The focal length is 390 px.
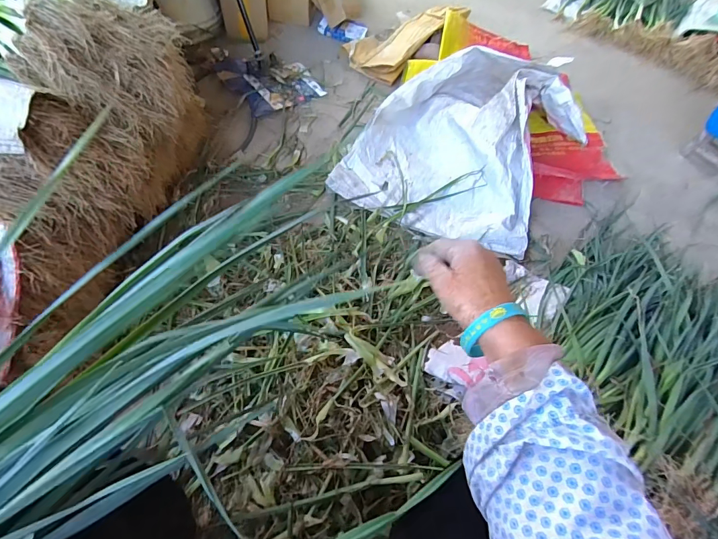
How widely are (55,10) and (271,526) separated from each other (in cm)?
88.4

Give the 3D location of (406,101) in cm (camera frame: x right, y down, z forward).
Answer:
(14.0, -49.7, 114.4)

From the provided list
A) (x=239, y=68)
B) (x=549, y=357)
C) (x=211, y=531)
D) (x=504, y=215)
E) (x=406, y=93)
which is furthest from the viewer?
(x=239, y=68)

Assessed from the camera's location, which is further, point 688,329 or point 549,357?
point 688,329

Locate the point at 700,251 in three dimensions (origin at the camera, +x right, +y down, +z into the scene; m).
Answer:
(0.937, -0.051, 1.057)

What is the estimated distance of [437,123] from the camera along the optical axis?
1.137 metres

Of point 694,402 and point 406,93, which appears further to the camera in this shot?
point 406,93

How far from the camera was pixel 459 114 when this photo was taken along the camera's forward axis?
1.090 metres

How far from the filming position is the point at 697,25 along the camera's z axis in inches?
59.47

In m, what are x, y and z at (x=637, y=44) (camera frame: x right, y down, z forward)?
(1.117, -0.903, 1.543)

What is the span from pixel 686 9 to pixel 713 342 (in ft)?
5.334

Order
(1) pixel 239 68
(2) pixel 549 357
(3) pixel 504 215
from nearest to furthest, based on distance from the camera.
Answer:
1. (2) pixel 549 357
2. (3) pixel 504 215
3. (1) pixel 239 68

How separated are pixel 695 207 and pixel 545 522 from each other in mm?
1314

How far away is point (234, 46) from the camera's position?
1.379m

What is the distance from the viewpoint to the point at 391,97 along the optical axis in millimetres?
1140

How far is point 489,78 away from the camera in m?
1.180

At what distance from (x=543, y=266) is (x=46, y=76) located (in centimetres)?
106.1

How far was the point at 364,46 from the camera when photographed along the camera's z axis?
1.366 m

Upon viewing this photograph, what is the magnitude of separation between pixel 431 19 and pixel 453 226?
87.5 centimetres

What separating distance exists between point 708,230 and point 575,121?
0.473 m

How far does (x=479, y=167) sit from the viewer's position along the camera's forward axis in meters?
1.060

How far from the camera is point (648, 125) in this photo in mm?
1233

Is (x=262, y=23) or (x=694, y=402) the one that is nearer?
(x=694, y=402)
